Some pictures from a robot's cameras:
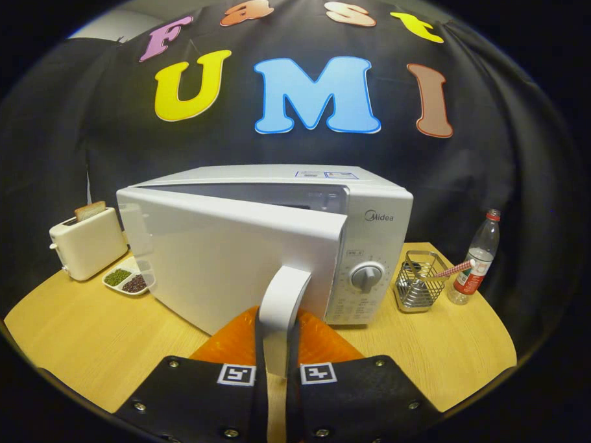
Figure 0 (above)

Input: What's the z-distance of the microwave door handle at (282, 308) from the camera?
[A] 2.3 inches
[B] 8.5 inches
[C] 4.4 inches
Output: [C] 4.4 inches
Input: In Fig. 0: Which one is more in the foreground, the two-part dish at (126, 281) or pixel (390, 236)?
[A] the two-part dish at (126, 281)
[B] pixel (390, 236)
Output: [B] pixel (390, 236)
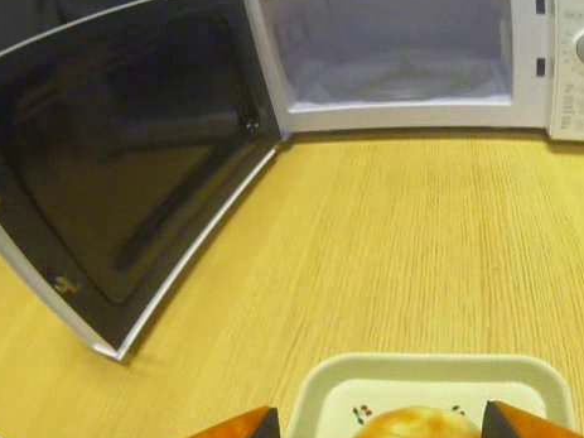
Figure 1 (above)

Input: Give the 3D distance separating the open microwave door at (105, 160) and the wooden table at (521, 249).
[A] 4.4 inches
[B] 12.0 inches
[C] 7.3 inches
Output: [B] 12.0 inches
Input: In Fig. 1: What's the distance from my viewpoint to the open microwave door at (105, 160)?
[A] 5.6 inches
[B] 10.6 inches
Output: [B] 10.6 inches
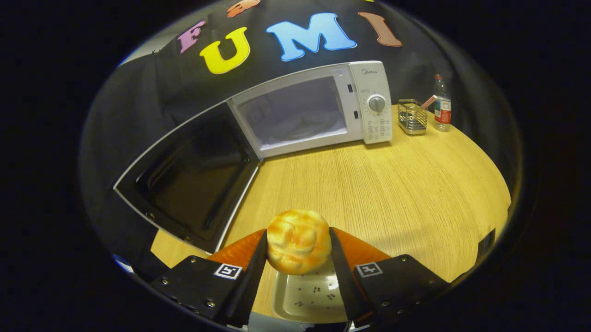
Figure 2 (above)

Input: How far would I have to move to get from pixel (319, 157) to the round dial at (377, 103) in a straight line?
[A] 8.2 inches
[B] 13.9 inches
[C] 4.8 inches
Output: [A] 8.2 inches
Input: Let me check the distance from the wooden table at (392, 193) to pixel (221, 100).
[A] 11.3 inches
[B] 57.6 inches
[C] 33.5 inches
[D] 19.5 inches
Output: [C] 33.5 inches
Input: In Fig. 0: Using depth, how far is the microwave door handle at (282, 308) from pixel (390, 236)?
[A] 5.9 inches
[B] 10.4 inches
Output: [A] 5.9 inches
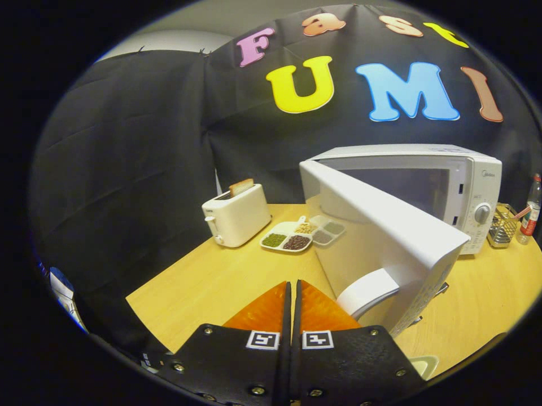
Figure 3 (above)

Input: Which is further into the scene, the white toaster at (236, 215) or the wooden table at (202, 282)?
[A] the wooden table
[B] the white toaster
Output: [B] the white toaster
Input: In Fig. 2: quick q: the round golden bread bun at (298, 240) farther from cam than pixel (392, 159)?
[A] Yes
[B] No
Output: [B] No
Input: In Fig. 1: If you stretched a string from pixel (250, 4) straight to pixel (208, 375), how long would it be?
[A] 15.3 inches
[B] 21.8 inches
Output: [A] 15.3 inches
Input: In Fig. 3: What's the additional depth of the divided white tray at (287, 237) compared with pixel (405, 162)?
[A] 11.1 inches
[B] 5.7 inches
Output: [A] 11.1 inches
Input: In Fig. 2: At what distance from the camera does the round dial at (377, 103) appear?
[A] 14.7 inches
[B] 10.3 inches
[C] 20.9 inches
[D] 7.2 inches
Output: [B] 10.3 inches
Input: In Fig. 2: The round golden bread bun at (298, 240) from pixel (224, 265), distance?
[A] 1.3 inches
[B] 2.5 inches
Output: [B] 2.5 inches
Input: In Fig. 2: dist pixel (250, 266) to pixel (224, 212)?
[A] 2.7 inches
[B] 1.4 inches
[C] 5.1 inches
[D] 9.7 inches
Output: [D] 9.7 inches
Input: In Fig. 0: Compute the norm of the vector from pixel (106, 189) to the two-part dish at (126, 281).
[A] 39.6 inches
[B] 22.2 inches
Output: [B] 22.2 inches
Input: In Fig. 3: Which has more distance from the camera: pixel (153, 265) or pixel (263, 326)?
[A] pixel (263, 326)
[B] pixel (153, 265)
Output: [B] pixel (153, 265)
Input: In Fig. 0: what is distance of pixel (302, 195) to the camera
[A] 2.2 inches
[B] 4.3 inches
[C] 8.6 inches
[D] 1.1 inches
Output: [C] 8.6 inches
